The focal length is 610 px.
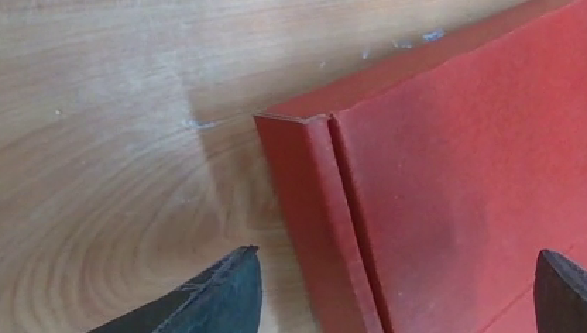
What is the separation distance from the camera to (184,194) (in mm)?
156

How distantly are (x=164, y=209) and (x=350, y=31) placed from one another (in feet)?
0.228

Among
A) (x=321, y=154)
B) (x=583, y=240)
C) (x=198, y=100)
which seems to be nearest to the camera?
(x=321, y=154)

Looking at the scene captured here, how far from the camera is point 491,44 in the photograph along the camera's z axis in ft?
0.522

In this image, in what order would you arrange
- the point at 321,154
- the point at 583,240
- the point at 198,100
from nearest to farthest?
the point at 321,154 < the point at 198,100 < the point at 583,240

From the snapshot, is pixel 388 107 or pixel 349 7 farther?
pixel 349 7

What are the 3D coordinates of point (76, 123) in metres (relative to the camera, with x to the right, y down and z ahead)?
(-0.046, -0.009, 0.142)

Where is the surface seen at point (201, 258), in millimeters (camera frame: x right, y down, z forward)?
(-23, 24, 160)

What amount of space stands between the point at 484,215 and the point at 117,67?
0.328 ft

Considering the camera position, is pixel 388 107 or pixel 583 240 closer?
pixel 388 107

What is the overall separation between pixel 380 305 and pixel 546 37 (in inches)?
3.68

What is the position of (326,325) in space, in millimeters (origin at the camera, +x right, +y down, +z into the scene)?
(9, 43, 165)

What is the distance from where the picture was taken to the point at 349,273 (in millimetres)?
142

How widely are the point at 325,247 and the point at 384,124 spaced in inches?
1.27

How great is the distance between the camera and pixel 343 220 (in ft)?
0.456

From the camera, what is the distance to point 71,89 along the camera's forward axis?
14.1cm

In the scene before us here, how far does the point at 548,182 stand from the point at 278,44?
0.303ft

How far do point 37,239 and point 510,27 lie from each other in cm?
13.1

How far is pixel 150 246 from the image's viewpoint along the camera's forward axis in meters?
0.154

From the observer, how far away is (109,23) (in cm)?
14.3

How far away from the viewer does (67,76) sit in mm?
140

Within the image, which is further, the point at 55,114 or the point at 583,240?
the point at 583,240

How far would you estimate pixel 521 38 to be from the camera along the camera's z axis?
16.6 cm
